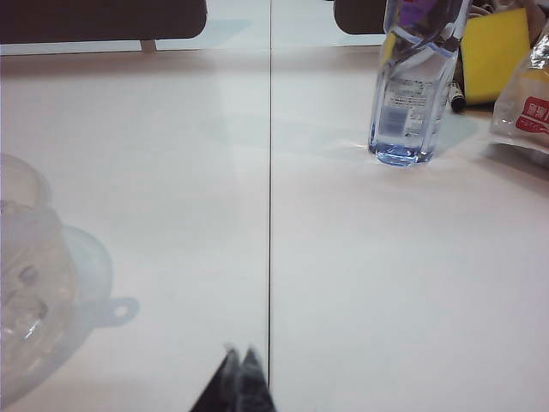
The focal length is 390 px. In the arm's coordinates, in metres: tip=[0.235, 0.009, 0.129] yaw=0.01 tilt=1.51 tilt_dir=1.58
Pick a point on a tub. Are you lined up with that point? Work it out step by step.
Tub: pixel (26, 283)
Going straight down, the gripper lands: below the image
Gap right in the image: about -0.131 m
Gap up in the image: about 0.088 m
Image right, in the arm's axes = (cos(yaw), sin(yaw)) = (cos(0.01), sin(0.01)) = (1.000, 0.010)
Image up, in the arm's axes = (-sin(yaw), cos(yaw)) = (-0.010, 1.000)
Move = gap right * image right + gap up * image up = -0.131 * (1.000, 0.010) + 0.088 * (-0.010, 1.000) = (-0.132, 0.087) m
Goal = tip + move = (0.235, 0.009) + (-0.132, 0.087) = (0.103, 0.096) m
Distance to move = sqrt((-0.132)^2 + 0.087^2) = 0.158 m
Lined up (within 0.02 m)? 0.158 >= 0.02, so no
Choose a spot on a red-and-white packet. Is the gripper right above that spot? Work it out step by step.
Red-and-white packet: pixel (527, 106)
Going straight down, the gripper lands: below the image
Gap right in the image: about 0.218 m
Gap up in the image: about 0.274 m
Image right, in the arm's axes = (cos(yaw), sin(yaw)) = (cos(0.01), sin(0.01)) = (1.000, 0.010)
Image up, in the arm's axes = (-sin(yaw), cos(yaw)) = (-0.010, 1.000)
Move = gap right * image right + gap up * image up = 0.218 * (1.000, 0.010) + 0.274 * (-0.010, 1.000) = (0.215, 0.276) m
Goal = tip + move = (0.235, 0.009) + (0.215, 0.276) = (0.450, 0.285) m
Distance to move = sqrt(0.215^2 + 0.276^2) = 0.350 m
Lined up (within 0.02 m)? 0.350 >= 0.02, so no
